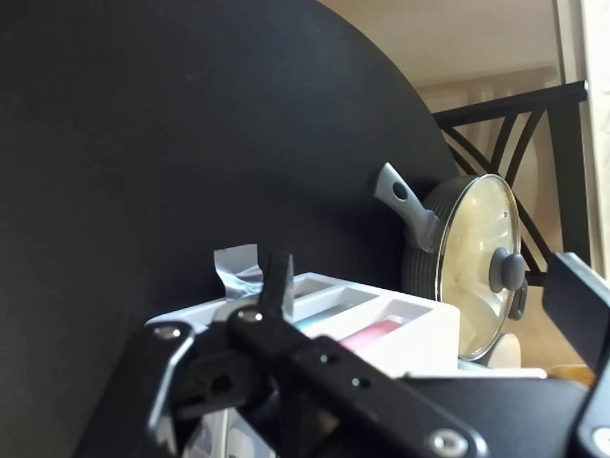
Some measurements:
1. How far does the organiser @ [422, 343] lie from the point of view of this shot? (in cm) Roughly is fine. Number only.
35
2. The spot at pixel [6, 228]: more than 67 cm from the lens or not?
No.
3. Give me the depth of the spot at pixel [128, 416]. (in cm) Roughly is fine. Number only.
8
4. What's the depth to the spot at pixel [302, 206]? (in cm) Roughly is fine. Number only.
49
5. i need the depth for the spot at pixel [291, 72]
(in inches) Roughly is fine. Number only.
18
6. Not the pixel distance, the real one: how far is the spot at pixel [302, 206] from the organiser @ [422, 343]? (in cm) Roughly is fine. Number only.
20
